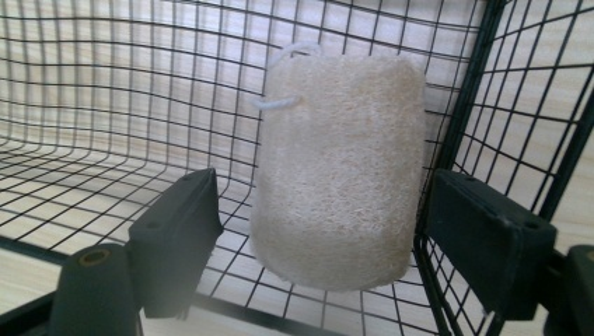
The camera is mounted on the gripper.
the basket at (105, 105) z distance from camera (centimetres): 18.3
